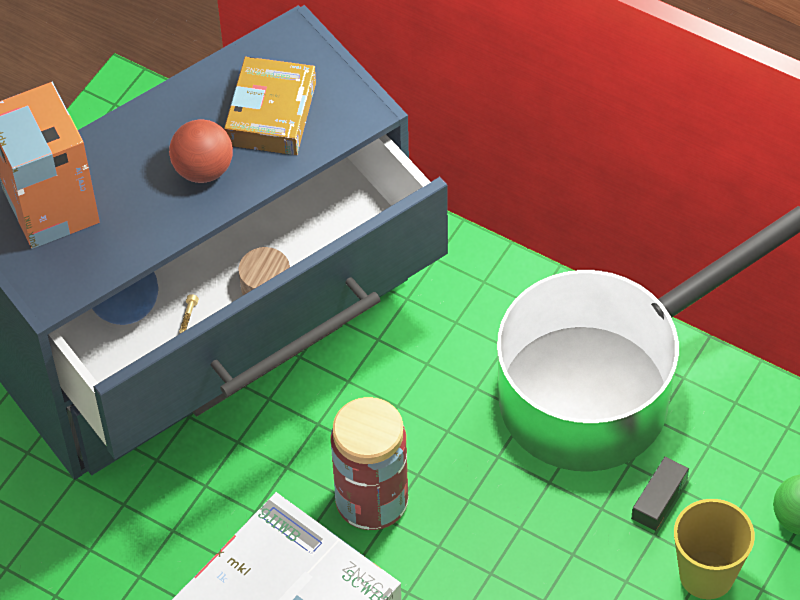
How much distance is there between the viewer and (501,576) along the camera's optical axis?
2326 mm

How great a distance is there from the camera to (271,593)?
7.394ft

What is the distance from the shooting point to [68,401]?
90.05 inches

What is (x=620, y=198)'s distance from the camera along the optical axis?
2.745 meters

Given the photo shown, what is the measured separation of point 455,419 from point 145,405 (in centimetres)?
34.7

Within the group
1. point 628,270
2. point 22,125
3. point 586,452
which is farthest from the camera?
point 628,270

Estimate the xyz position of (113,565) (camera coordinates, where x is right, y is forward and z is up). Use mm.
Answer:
(-268, 2340, -248)

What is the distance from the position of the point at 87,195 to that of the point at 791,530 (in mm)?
716

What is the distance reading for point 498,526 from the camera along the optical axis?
2.355 meters

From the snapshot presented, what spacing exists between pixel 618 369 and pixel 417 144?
1.772 feet

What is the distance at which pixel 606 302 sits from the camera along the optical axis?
2432 mm

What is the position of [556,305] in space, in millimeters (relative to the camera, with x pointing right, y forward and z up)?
(152, 2435, -5)

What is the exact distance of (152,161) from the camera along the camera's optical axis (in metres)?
2.281

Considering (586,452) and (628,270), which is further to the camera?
(628,270)

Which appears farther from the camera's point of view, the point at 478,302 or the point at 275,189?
the point at 478,302

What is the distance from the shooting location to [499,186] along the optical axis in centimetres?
285.8

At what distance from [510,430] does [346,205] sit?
26.7cm

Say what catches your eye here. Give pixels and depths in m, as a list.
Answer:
- jar (369, 463): 2.250 m
- ball (200, 151): 2.223 m
